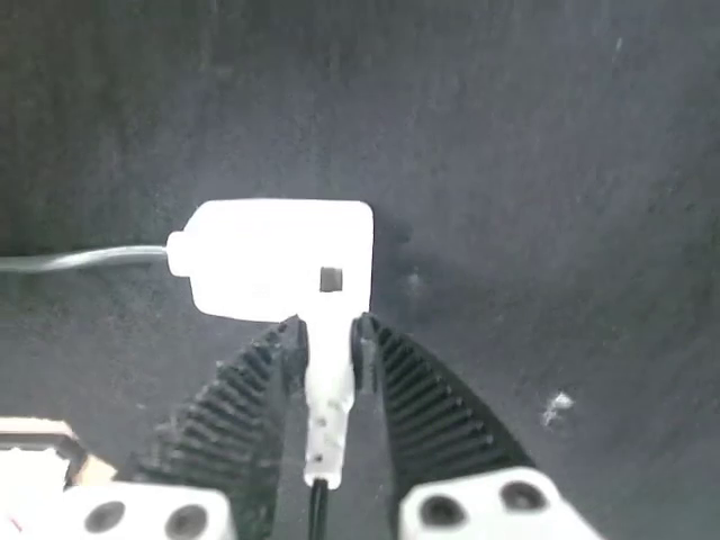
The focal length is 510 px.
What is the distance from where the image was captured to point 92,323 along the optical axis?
16.6 cm

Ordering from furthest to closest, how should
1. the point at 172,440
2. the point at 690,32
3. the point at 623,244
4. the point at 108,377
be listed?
1. the point at 108,377
2. the point at 623,244
3. the point at 690,32
4. the point at 172,440

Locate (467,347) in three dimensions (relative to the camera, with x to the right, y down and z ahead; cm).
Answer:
(3.5, 2.6, 15.6)

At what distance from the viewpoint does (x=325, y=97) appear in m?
0.122

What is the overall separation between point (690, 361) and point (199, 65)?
158 millimetres

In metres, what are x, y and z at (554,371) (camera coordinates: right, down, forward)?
(0.061, 0.033, 0.157)

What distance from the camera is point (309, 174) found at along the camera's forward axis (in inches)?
5.23

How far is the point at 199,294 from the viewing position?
0.486 feet

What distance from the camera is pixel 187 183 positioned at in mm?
138

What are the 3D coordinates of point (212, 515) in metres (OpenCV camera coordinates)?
(-0.020, 0.036, 0.073)

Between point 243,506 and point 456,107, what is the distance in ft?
0.311

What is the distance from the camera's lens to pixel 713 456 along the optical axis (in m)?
0.168

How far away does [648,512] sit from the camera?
18.5 centimetres

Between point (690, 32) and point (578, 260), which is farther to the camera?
point (578, 260)

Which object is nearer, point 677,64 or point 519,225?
point 677,64

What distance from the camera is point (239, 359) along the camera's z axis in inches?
4.29

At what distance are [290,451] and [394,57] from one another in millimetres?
139

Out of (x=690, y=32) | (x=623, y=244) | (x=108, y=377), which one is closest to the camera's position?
(x=690, y=32)

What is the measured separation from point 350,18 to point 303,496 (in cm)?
17.1

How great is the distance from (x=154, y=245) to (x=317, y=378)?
64mm

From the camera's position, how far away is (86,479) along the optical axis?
21.6cm

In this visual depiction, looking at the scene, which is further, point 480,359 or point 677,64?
point 480,359

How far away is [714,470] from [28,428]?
25.0 centimetres
